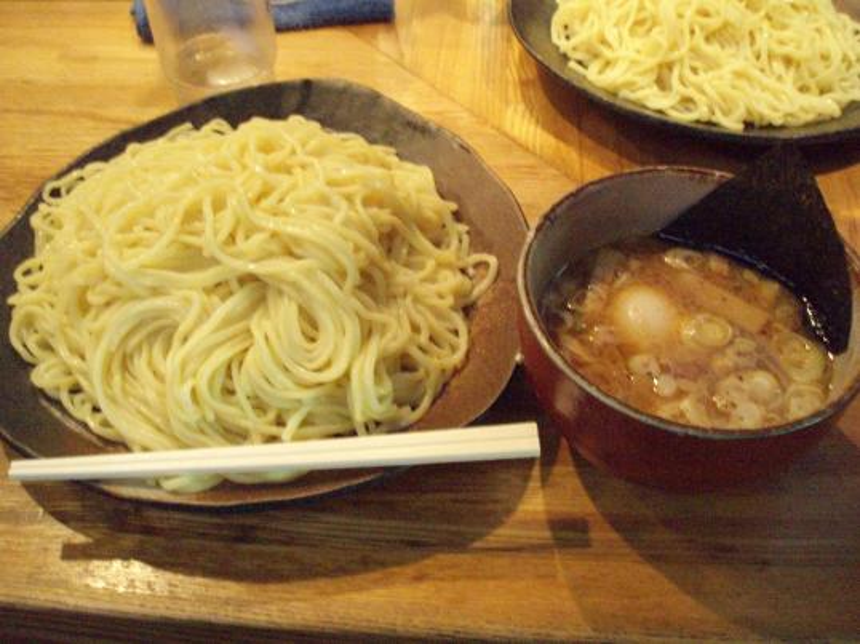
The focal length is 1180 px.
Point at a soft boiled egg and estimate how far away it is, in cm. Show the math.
Location: (643, 315)
Edge pixels: (613, 298), (673, 334)
Size in pixels = √((673 − 613)² + (334 − 298)²) = 70 px
Actual size ≈ 2.8 cm
Distance from the camera = focal length × actual size ÷ size in pixels = 1180 × 2.8 ÷ 70 = 47.2 cm
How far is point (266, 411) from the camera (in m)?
0.517
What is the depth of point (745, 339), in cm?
45.8
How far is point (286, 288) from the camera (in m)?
0.522
